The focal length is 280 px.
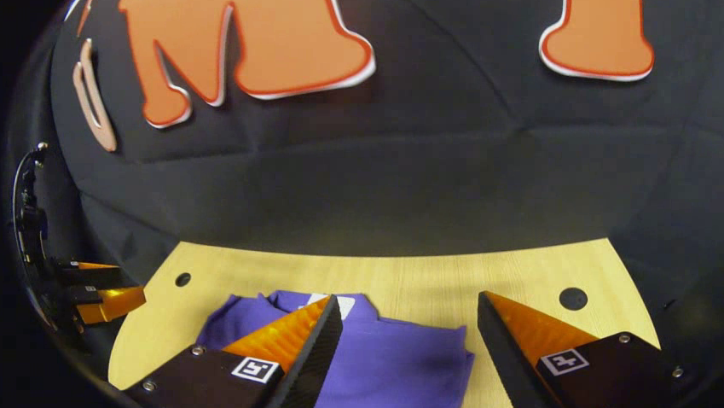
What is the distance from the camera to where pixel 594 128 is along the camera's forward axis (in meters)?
0.22

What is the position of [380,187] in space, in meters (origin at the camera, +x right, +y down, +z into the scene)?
(0.024, -0.024, 0.352)

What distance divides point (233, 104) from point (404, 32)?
0.659ft

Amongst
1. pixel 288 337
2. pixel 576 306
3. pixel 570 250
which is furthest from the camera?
pixel 570 250

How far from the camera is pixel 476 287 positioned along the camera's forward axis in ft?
1.38

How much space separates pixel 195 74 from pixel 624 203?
658 millimetres

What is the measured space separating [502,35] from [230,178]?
0.40 metres

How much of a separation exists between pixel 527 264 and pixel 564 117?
1.062 feet

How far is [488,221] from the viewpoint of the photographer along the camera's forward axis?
1.268 feet

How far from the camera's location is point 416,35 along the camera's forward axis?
7.33 inches

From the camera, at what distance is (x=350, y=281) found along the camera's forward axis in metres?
0.49

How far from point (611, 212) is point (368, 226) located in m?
0.43

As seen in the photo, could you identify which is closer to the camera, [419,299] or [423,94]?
[423,94]

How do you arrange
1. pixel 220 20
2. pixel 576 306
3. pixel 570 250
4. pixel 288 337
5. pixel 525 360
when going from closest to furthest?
pixel 525 360, pixel 288 337, pixel 220 20, pixel 576 306, pixel 570 250

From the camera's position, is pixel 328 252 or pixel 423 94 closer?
pixel 423 94

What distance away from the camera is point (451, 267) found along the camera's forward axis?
1.541ft

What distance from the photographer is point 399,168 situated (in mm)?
319

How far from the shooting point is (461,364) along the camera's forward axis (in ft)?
0.98

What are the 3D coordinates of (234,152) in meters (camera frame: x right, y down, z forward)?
(-0.171, -0.073, 0.331)

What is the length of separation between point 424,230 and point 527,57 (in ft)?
1.05

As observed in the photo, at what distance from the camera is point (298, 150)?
315mm

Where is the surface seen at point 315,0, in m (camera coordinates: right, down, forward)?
(-0.048, -0.188, 0.166)

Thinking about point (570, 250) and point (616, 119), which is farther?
point (570, 250)
